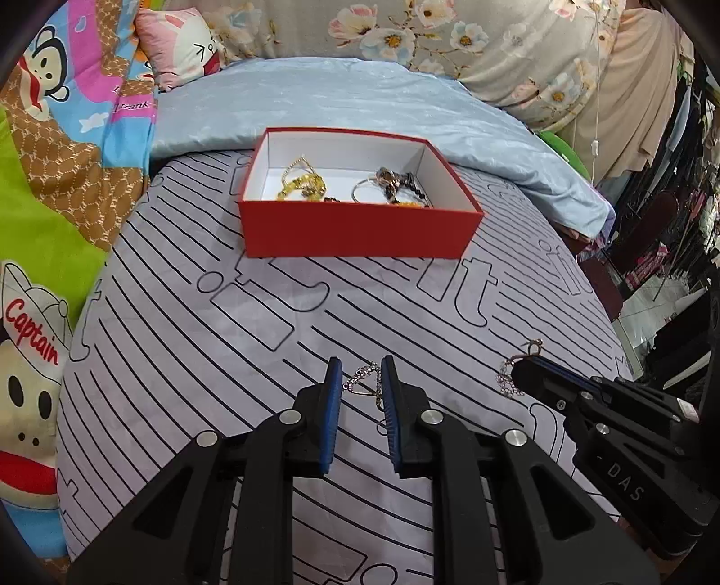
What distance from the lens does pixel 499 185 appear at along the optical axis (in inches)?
17.82

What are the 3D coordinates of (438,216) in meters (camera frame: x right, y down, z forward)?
(0.072, -0.069, 0.239)

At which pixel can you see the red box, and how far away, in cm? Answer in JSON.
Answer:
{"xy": [356, 230], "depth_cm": 24.2}

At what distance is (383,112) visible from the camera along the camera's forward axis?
491 millimetres

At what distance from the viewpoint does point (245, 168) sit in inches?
13.45

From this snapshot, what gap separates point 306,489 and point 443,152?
504 millimetres

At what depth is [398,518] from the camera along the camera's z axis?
139mm

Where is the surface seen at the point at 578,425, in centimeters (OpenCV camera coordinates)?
(9.2, 5.6, 7.9)

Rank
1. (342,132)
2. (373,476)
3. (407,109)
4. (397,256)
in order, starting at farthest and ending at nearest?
1. (407,109)
2. (342,132)
3. (397,256)
4. (373,476)

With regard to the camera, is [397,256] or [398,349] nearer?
[398,349]

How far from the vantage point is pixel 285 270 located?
249 mm

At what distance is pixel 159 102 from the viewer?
442 mm

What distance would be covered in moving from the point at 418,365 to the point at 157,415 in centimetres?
21.1

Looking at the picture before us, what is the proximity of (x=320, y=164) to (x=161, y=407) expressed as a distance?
0.351 metres

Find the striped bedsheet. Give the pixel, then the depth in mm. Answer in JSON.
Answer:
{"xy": [180, 342], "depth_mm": 187}

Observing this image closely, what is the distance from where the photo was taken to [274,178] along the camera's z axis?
33.8 centimetres

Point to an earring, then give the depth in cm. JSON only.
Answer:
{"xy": [360, 383], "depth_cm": 20.1}

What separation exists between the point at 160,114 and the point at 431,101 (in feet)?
2.407

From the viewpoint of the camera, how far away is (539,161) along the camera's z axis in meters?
0.592

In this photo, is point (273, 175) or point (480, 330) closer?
point (480, 330)
